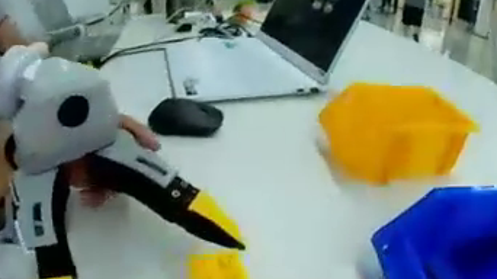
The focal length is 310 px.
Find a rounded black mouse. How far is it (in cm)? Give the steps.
Location: (186, 116)
Endpoints: (150, 115), (223, 120)
Apparent span = sqrt((223 - 150)^2 + (120 - 115)^2) = 73 px
Physical span: about 9.4 cm
Distance = focal length * physical span / apparent span = 310 * 9.4 / 73 = 39.9 cm
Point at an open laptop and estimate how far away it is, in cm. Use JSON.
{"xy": [275, 34], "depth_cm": 67.1}
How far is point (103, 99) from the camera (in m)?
0.18
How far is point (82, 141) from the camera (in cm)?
18.7
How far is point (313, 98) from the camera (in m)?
0.50
